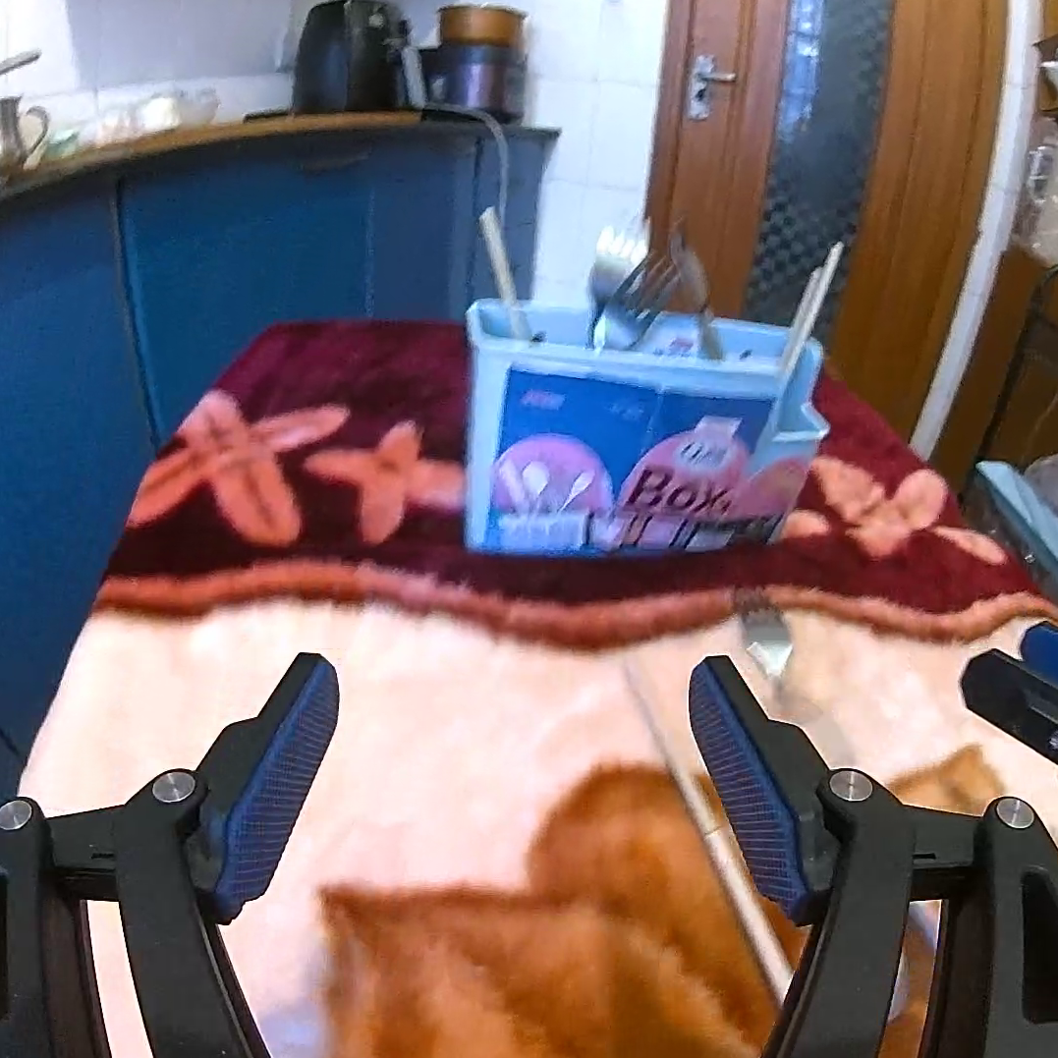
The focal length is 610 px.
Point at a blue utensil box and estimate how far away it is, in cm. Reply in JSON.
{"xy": [649, 449], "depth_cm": 26.6}
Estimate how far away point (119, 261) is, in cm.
52.8
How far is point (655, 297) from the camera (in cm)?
29.5
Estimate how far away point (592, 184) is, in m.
1.461
